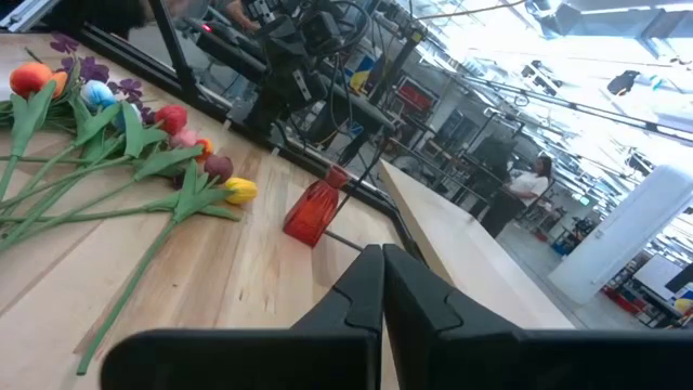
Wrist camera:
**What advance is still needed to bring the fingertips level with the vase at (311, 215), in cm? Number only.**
34.7

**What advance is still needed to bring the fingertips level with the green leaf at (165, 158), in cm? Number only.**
29.9

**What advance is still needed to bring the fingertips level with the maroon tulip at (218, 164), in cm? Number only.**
35.1

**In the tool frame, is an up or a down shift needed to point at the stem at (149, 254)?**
down

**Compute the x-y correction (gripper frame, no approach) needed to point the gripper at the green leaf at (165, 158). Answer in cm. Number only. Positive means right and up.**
[-22.3, -4.6]

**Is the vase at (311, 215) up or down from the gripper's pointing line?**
down

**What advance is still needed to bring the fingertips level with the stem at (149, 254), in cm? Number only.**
17.8

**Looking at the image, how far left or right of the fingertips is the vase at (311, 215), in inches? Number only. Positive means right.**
-2.4

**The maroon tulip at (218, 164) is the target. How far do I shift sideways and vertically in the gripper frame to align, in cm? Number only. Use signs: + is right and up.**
[-18.2, -6.7]

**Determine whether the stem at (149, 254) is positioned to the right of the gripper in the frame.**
Nope

